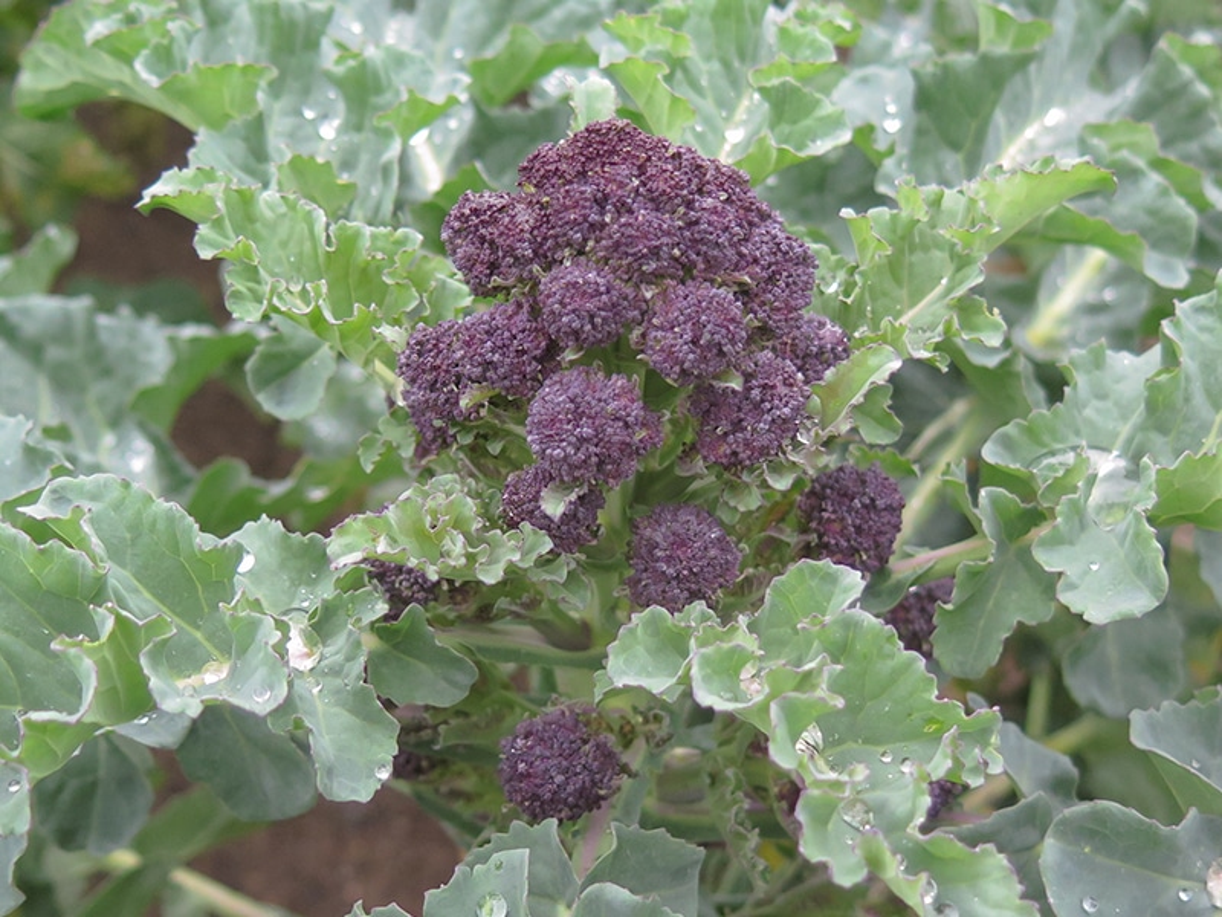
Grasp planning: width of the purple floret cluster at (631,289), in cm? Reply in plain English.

The span of the purple floret cluster at (631,289) from edge to edge is 10.7 centimeters.

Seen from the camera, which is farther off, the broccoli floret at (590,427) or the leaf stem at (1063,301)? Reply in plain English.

Ranking the broccoli floret at (590,427) and the leaf stem at (1063,301) by depth, the farther comes out as the leaf stem.

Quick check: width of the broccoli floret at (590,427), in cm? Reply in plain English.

The breadth of the broccoli floret at (590,427) is about 3.3 centimeters.

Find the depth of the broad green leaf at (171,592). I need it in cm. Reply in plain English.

The broad green leaf at (171,592) has a depth from the camera of 50.4 centimeters.

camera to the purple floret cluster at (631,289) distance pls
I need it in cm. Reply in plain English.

The z-distance from the camera to the purple floret cluster at (631,289) is 49.6 centimeters.

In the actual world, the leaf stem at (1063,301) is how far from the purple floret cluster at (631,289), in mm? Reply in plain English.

Going straight from the leaf stem at (1063,301) to the purple floret cluster at (631,289) covers 273 millimeters.

